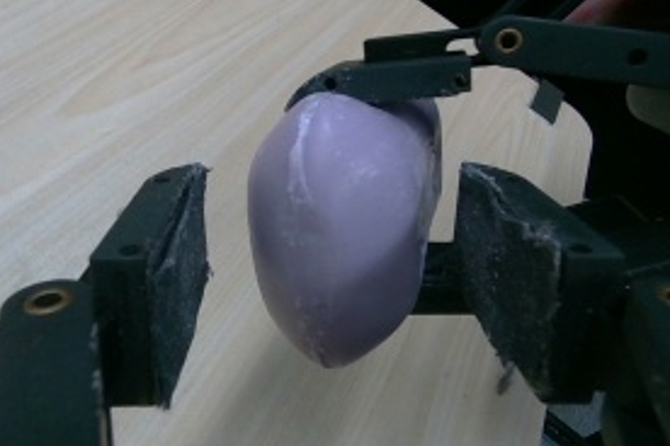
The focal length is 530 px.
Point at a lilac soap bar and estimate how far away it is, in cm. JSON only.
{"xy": [345, 166], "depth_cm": 9.1}
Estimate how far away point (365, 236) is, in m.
0.091
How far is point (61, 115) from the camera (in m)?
0.240
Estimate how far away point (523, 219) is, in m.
0.079
